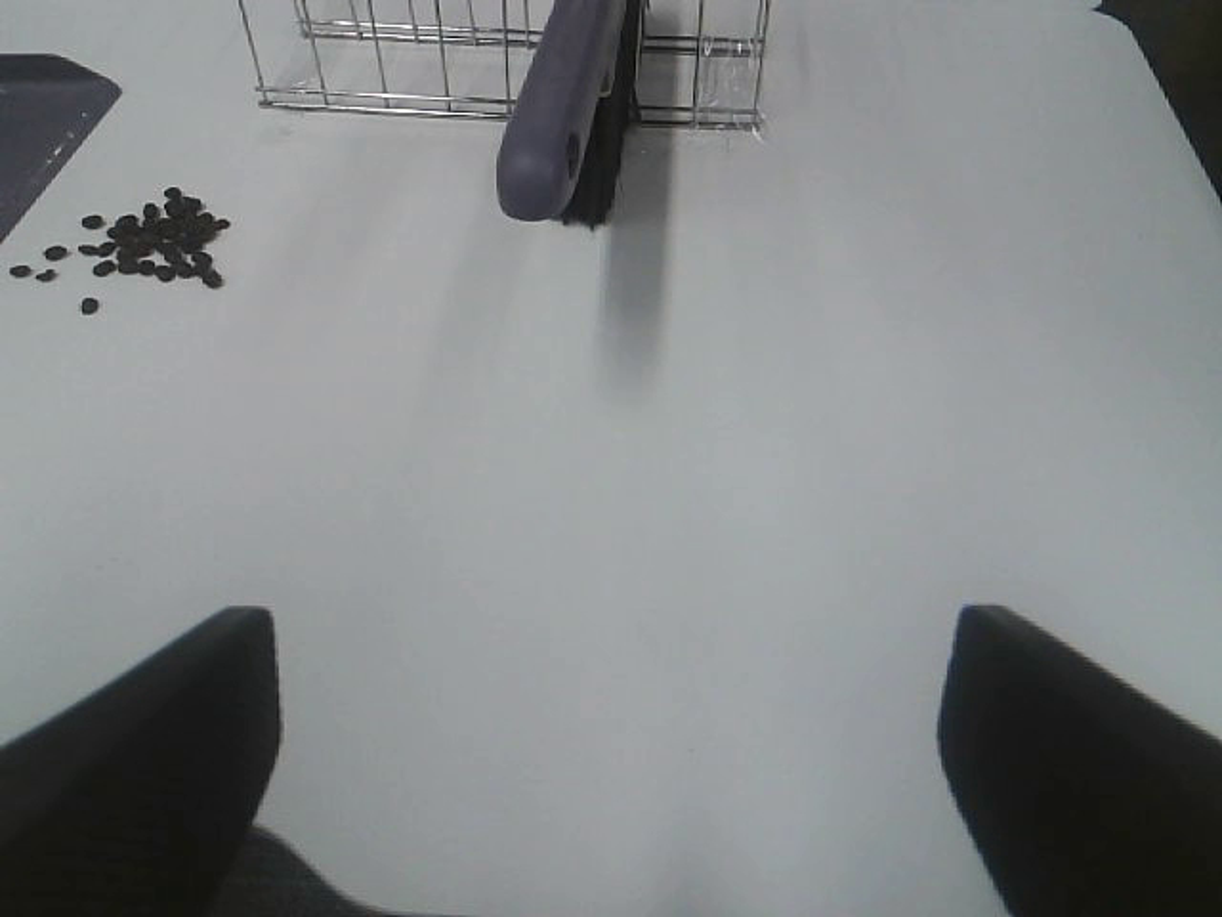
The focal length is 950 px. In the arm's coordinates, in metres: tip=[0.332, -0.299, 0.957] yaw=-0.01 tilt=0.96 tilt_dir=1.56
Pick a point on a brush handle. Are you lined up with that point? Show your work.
Brush handle: pixel (545, 138)
Spot straight below the gripper: below the picture
Gap right in the picture ≈ -0.019 m
Gap up in the picture ≈ 0.234 m
Picture right, in the arm's axes = (cos(yaw), sin(yaw)) = (cos(-0.01), sin(-0.01)) = (1.000, -0.010)
Picture up, in the arm's axes = (-sin(yaw), cos(yaw)) = (0.010, 1.000)
Move = gap right × picture right + gap up × picture up = -0.019 × (1.000, -0.010) + 0.234 × (0.010, 1.000) = (-0.017, 0.234) m
Target = tip + move = (0.332, -0.299) + (-0.017, 0.234) = (0.315, -0.065) m
Distance to move = √((-0.017)² + 0.234²) = 0.235 m
Lined up (within 0.02 m)? 0.235 ≥ 0.02, so no
